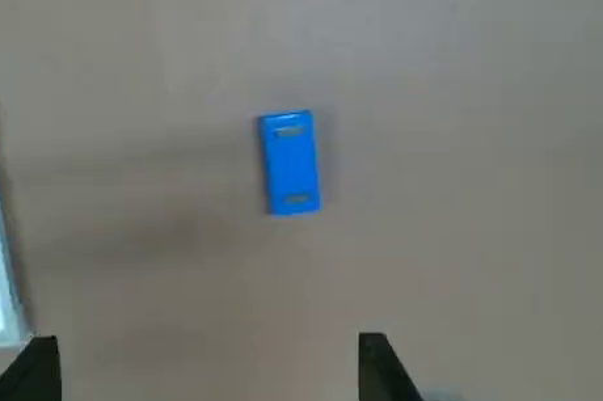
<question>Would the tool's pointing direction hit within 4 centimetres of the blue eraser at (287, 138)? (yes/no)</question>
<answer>No.</answer>
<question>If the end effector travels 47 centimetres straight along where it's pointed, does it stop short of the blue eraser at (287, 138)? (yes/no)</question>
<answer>No.</answer>
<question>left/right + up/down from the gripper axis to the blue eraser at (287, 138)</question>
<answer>Right 5.5 centimetres and up 3.3 centimetres.</answer>
